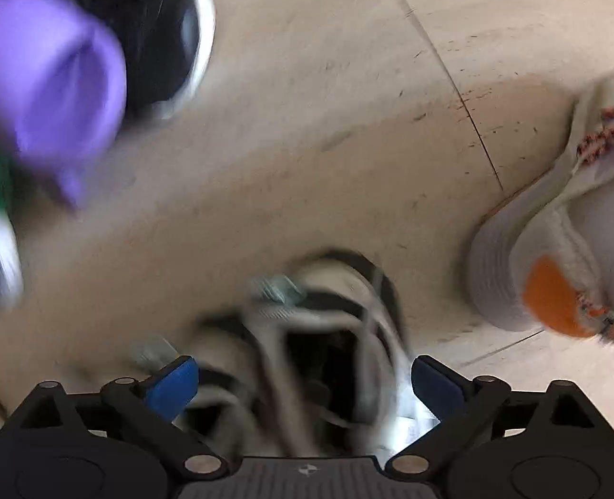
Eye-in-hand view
How far away from the viewer does the spot at pixel (112, 17) sit? 17.4 cm
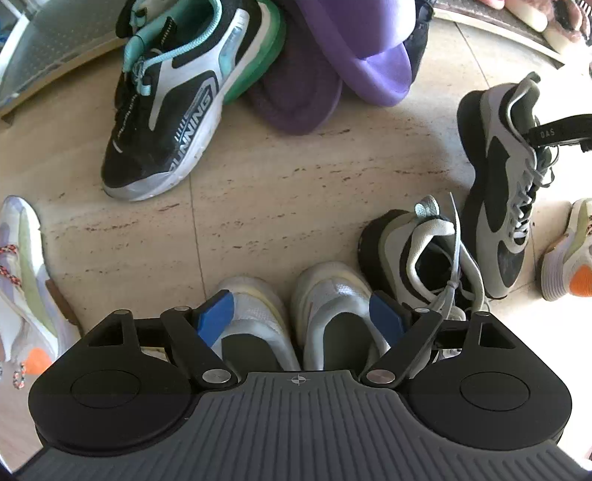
How far away from the viewer does the spot at pixel (308, 229) sit? 28.8 cm
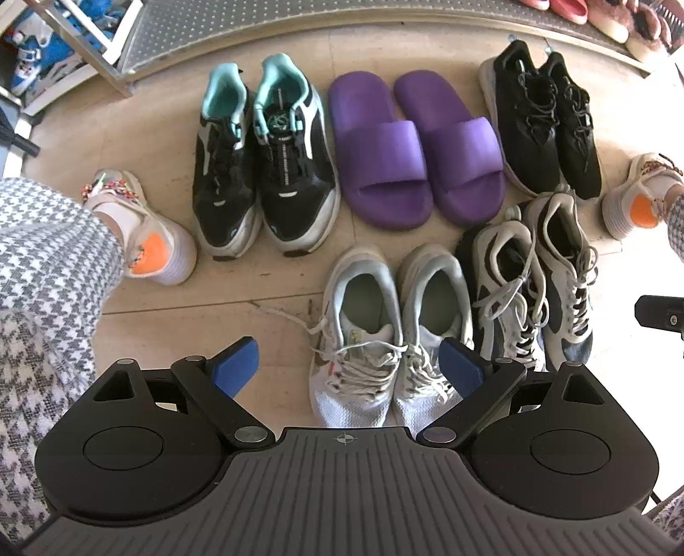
How far away from the viewer does the spot at pixel (346, 355) sit? 32.5 cm
